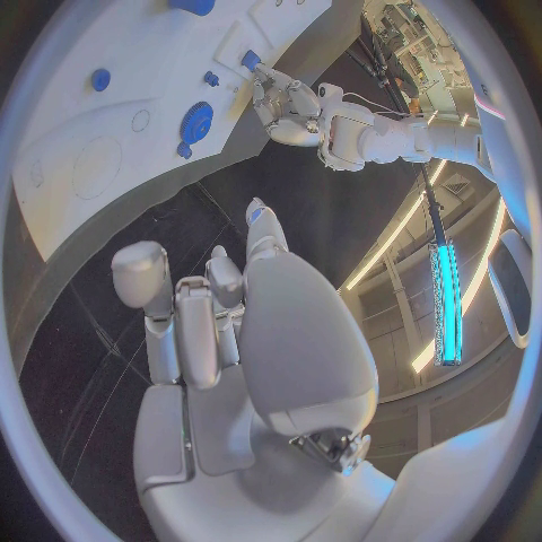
| camera range to the spot at 168,211 | 719 mm |
| camera range to the spot at 379,405 | 1125 mm |
| camera range to the spot at 189,269 | 797 mm |
| camera range to the spot at 326,261 | 1297 mm |
| camera range to the spot at 315,191 | 1027 mm |
| camera range to the spot at 381,182 | 936 mm |
| viewer distance to the spot at 305,234 | 1196 mm |
| range the spot at 168,211 to the spot at 379,405 | 2315 mm |
